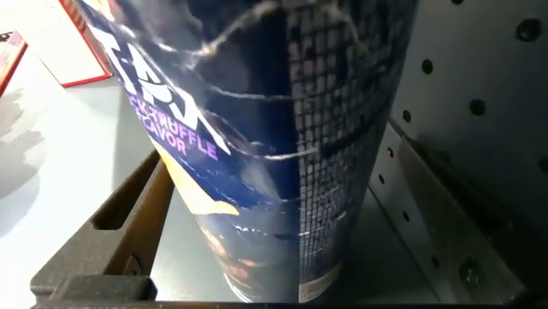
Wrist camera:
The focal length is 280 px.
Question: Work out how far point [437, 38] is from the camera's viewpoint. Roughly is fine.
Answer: About 98mm

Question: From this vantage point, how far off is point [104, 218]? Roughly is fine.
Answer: About 80mm

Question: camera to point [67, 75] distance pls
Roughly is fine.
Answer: About 280mm

